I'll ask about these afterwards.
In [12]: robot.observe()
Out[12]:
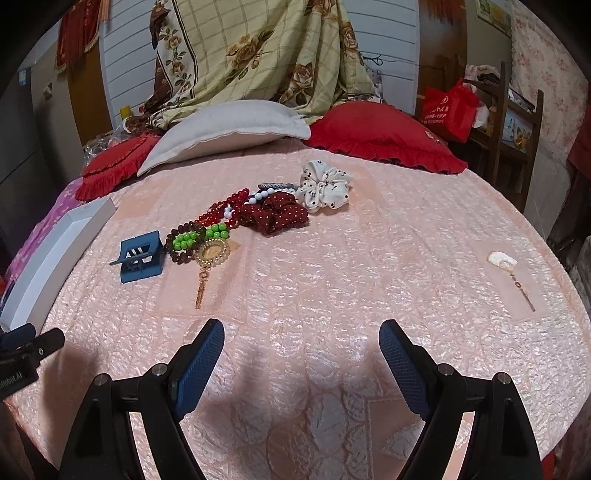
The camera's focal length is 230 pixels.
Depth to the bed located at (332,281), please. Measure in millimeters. I'd say 216 millimetres.
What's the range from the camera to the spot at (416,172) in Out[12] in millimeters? Close to 394 millimetres.
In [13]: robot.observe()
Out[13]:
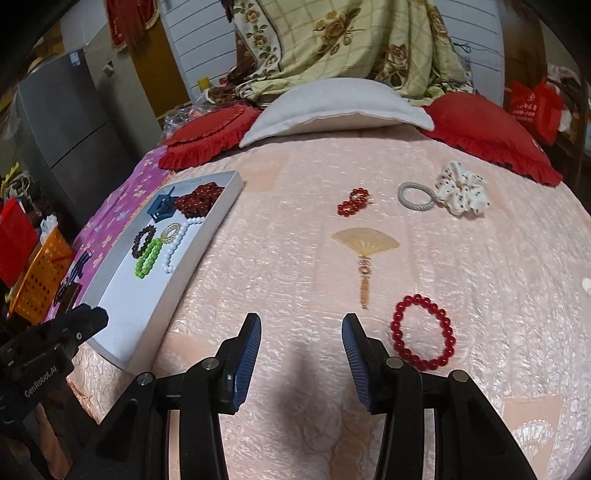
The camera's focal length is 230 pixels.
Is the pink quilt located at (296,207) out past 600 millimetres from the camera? no
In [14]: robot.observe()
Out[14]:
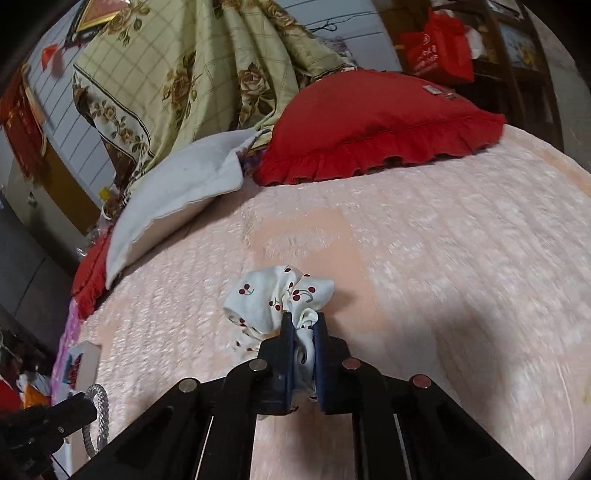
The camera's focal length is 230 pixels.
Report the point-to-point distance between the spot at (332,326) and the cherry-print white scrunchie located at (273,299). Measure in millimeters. I'd say 46 millimetres.
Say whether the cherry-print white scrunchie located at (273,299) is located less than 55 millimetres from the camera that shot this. no
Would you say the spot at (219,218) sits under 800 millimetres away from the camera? yes
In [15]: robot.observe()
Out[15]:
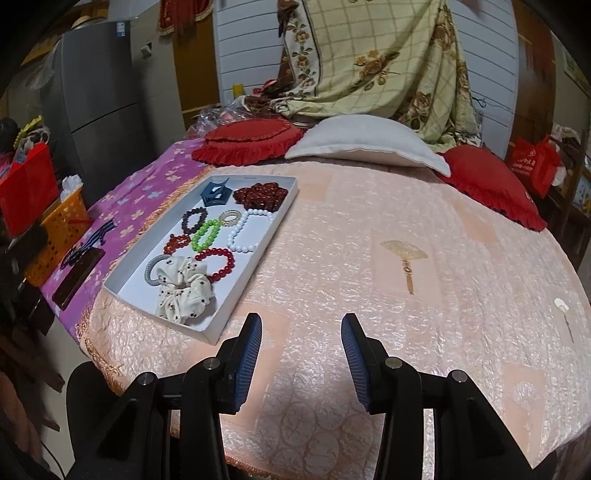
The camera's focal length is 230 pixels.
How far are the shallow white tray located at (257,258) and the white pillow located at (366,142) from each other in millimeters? Around 419 millimetres, point to point.
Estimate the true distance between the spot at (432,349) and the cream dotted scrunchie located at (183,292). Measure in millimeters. Around 287 millimetres.
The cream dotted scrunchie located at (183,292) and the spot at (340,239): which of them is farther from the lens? Probably the spot at (340,239).
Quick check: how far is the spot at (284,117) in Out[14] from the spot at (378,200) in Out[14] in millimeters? I get 253 millimetres.
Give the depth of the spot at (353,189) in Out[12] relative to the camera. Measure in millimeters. 332 millimetres from the camera.
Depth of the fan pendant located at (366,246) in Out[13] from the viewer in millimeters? Its depth is about 242 millimetres.
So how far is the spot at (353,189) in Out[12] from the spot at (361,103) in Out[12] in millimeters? Around 390 millimetres.
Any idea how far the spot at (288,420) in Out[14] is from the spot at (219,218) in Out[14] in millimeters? I get 291 millimetres.
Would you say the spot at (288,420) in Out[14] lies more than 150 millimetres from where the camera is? no
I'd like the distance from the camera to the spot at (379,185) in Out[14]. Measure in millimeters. I'd estimate 217 millimetres.
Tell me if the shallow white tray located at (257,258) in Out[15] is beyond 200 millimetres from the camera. yes
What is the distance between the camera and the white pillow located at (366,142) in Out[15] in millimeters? Depth: 494 millimetres.
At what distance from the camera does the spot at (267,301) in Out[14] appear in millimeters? 124 millimetres or so.
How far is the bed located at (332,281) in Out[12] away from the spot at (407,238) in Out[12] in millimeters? Roughly 117 millimetres in a straight line.
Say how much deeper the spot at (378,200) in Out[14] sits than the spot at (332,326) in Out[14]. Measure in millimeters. My estimate is 58 millimetres.
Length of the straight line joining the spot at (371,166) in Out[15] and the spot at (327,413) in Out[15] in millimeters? My estimate is 573 millimetres.
